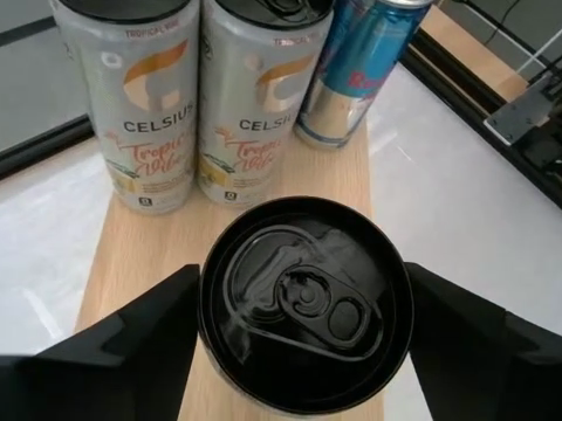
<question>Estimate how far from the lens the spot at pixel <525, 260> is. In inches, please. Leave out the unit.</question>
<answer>19.7</answer>
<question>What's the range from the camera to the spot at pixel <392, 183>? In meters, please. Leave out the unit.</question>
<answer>0.510</answer>
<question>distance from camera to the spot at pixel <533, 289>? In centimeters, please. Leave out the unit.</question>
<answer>48.3</answer>
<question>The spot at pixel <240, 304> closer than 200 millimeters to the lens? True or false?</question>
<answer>true</answer>
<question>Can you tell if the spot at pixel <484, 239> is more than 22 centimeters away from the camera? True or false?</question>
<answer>true</answer>
